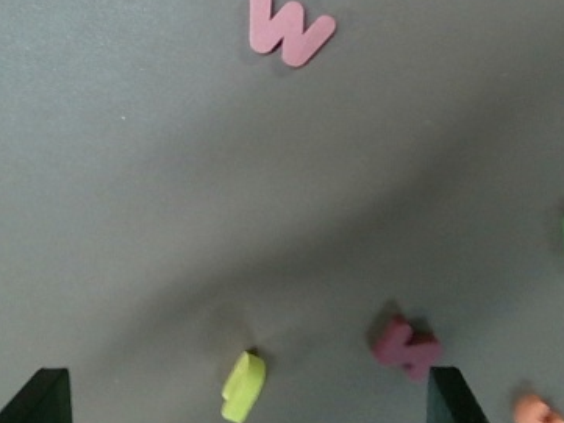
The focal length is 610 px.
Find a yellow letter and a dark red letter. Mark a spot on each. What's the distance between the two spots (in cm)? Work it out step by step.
Yellow letter: at (244, 384), depth ≈ 25.1 cm
Dark red letter: at (406, 345), depth ≈ 26.6 cm
Gap across the image ≈ 7.1 cm
Depth gap = 26.6 - 25.1 = 1.5 cm
Distance = √(gap across the image² + depth gap²) = √(7.1² + 1.5²) = 7.3 cm
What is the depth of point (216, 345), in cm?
26.5
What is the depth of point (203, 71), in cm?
24.6
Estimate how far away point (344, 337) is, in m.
0.270
